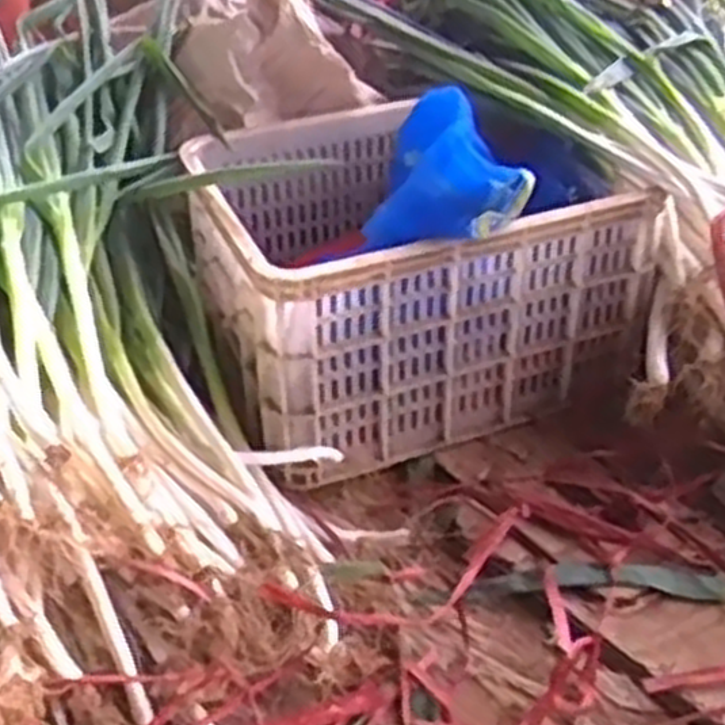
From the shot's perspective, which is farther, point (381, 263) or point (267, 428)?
point (267, 428)

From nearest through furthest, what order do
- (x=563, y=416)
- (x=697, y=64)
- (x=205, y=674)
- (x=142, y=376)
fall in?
(x=205, y=674) → (x=142, y=376) → (x=563, y=416) → (x=697, y=64)

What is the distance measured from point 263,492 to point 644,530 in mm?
428

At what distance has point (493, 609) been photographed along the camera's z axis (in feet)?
3.816

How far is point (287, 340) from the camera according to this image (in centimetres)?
115.5

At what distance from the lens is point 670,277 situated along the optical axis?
136.0 centimetres

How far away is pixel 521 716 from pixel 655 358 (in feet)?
1.530

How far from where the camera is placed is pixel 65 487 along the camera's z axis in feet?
3.496

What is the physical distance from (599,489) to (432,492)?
197 mm

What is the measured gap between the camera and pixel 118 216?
1375 millimetres

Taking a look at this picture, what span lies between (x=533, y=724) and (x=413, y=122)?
72.4 cm

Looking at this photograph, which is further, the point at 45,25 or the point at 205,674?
the point at 45,25

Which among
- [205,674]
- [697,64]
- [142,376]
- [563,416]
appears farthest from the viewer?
[697,64]

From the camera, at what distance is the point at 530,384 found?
1346 millimetres

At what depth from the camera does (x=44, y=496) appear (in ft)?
3.384

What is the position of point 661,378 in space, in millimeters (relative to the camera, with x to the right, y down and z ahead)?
(367, 19, 1295)

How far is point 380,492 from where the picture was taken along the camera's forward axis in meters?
1.280

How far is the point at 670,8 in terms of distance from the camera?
1867mm

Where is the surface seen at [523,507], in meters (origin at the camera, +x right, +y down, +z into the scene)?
(0.185, 0.164, 1.223)

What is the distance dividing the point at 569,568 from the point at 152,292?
61.8 centimetres

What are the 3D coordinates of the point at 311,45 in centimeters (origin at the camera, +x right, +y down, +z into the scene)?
(-6.8, -41.7, 137.2)

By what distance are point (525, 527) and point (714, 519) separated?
22.3 cm

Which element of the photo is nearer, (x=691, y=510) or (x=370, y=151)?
(x=691, y=510)
